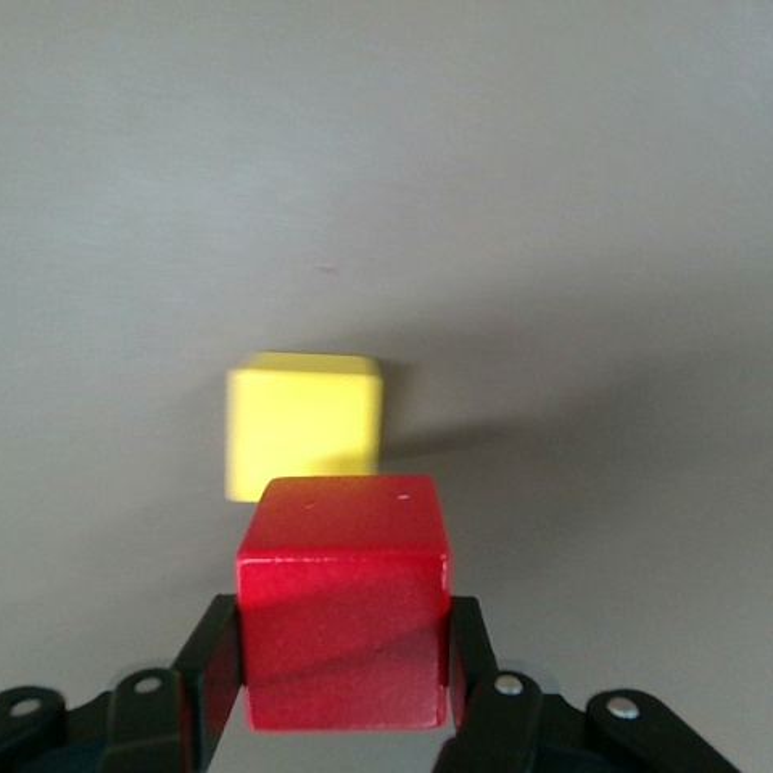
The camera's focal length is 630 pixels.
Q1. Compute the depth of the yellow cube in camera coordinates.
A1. 0.233 m

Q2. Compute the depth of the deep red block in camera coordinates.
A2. 0.147 m

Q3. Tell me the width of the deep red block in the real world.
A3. 0.050 m

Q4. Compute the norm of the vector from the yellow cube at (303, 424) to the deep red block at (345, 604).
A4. 0.097 m

